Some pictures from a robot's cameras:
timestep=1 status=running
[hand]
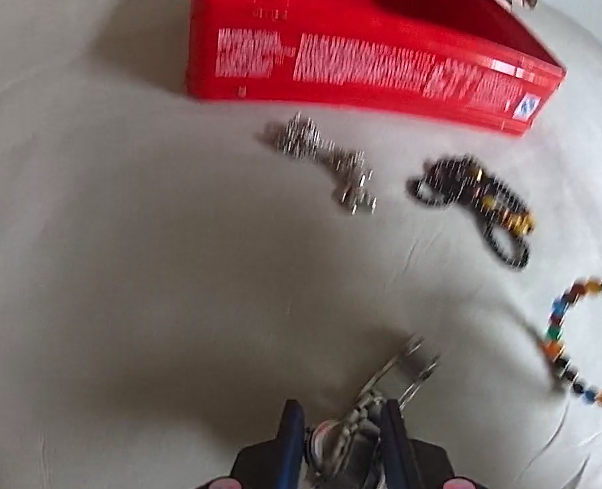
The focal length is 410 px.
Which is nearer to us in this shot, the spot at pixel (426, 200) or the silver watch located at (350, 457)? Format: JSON {"value": "silver watch located at (350, 457)"}
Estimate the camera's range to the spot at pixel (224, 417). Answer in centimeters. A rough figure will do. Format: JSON {"value_cm": 13}
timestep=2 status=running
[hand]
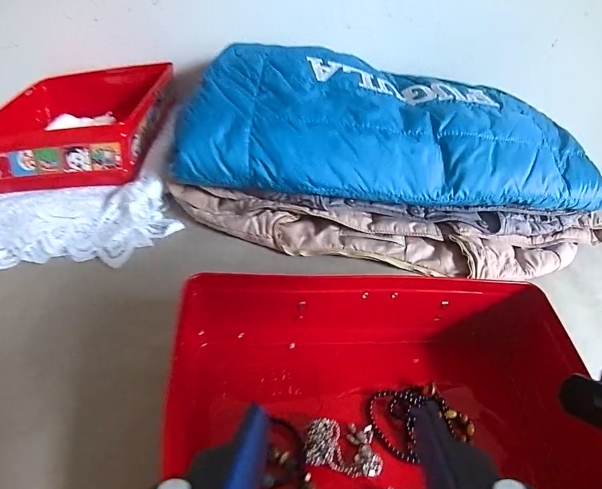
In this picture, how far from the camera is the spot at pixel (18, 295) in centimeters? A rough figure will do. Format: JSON {"value_cm": 29}
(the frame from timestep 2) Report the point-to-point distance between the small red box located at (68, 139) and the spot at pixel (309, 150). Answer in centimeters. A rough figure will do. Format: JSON {"value_cm": 24}
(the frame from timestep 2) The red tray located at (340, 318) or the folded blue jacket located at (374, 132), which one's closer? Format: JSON {"value": "red tray"}
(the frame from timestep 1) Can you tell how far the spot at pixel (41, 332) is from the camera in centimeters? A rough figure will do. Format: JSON {"value_cm": 14}
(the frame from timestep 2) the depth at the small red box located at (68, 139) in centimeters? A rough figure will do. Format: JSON {"value_cm": 36}
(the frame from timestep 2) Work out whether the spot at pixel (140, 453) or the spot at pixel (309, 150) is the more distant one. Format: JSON {"value": "spot at pixel (309, 150)"}
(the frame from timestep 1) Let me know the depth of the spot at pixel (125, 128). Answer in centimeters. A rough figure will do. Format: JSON {"value_cm": 21}
